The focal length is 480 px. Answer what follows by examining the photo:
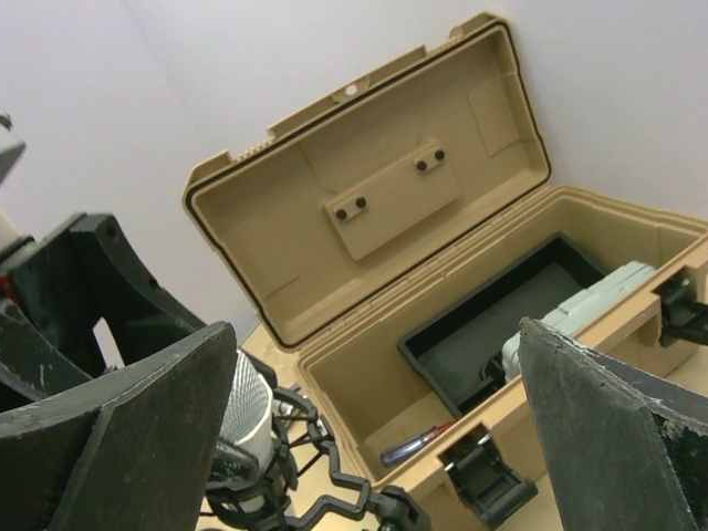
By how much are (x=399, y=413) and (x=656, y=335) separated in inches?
13.36

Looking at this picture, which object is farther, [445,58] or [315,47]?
[315,47]

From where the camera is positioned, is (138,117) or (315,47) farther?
(138,117)

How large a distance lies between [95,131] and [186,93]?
0.182 m

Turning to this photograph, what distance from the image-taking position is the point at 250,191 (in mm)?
548

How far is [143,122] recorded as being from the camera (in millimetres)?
918

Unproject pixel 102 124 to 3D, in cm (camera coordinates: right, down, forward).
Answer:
(-43.9, -24.6, 86.1)

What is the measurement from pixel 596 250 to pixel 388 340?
1.001ft

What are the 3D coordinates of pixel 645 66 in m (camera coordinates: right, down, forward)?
(0.344, -0.234, 0.548)

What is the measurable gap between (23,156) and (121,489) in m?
0.858

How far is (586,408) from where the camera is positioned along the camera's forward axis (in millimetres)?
95

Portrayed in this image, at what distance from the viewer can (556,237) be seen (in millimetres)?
643

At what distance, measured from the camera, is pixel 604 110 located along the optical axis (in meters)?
0.600

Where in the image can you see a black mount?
[352, 482]

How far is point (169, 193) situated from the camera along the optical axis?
3.140 feet

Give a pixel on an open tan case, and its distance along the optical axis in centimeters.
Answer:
(398, 211), 61.2 centimeters

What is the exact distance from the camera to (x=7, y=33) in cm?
75.9

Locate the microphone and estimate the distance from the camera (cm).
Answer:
(248, 415), 21.3 cm

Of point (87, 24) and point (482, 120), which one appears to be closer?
point (482, 120)

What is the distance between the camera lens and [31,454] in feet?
0.206
